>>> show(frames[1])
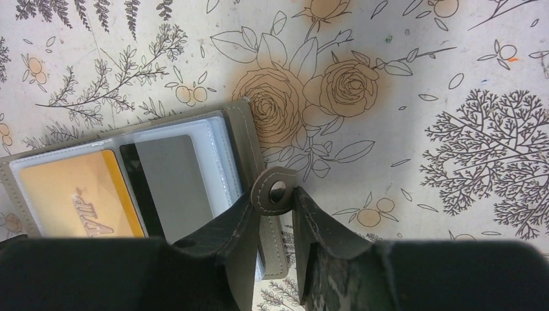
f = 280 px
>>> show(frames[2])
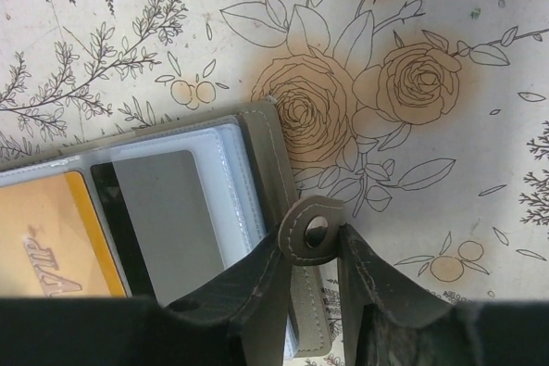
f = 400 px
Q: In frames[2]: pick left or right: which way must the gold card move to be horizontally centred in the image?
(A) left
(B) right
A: B
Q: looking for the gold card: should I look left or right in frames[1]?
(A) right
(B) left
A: B
